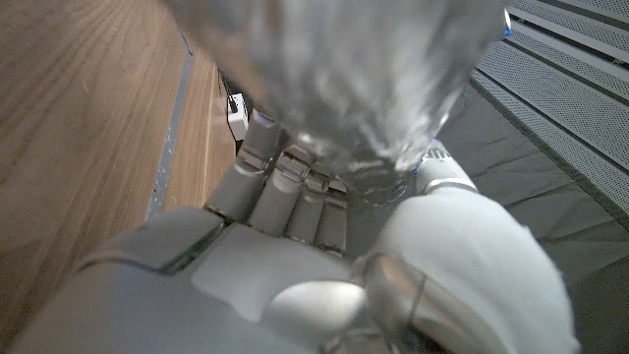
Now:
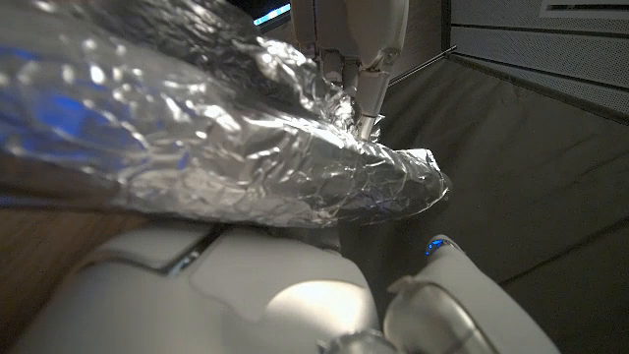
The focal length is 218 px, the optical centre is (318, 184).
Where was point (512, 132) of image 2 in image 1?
[452, 122]
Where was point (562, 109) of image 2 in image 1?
[491, 111]
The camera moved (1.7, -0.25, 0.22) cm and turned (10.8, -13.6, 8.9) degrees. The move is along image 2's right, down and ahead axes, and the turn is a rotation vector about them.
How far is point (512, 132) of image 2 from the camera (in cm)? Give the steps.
Match in image 1: (452, 122)
Lens distortion: small
Without the rotation = (452, 122) rotated by (-10.8, 13.6, -8.9) degrees = (517, 130)
Shift in x = 517 − 512 = 5 px, too small to triangulate
Depth ≈ 56.8 cm
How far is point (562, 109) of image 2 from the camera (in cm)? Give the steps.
Match in image 1: (491, 111)
Lens distortion: small
Without the rotation = (491, 111) rotated by (-10.8, 13.6, -8.9) degrees = (566, 108)
Shift in x = 566 − 562 = 4 px, too small to triangulate
Depth ≈ 55.6 cm
